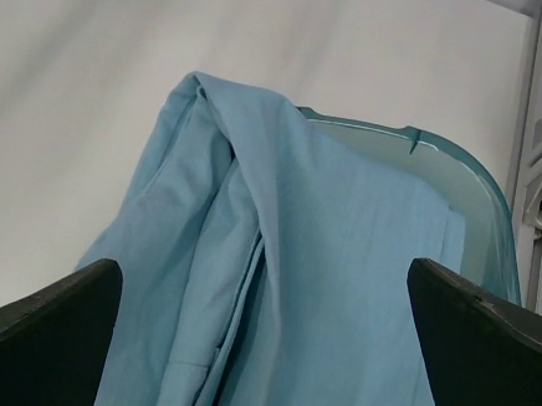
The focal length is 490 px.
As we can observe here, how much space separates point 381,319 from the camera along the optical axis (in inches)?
13.82

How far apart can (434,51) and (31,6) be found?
1.490 feet

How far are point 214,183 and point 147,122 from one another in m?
0.178

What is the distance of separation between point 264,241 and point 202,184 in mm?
63

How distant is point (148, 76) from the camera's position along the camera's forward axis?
0.501 meters

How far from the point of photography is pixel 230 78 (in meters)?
0.512

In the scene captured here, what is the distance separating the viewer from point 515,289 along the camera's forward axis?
0.361 m

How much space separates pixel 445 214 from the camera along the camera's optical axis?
0.386 m

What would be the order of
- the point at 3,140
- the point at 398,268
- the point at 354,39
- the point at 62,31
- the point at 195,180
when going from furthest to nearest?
the point at 354,39 > the point at 62,31 > the point at 3,140 > the point at 398,268 > the point at 195,180

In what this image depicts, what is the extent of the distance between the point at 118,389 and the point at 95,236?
0.584ft

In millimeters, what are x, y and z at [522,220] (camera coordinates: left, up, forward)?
(-225, -16, 430)

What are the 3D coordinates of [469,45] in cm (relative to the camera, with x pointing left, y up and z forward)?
(-23.7, 18.9, 57.7)

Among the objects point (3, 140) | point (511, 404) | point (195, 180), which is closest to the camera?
point (511, 404)

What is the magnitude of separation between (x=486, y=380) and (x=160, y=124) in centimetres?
30.0

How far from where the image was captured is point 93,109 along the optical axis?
1.562 feet

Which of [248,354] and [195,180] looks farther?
[195,180]

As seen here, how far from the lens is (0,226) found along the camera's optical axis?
1.356 feet

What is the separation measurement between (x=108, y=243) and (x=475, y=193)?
0.285 meters

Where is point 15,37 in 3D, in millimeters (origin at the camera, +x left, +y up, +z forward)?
(266, 172, 505)

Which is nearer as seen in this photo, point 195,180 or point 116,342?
point 116,342

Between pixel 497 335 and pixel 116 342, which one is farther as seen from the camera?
pixel 116 342

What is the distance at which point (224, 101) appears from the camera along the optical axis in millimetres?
322

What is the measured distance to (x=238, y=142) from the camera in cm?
30.4
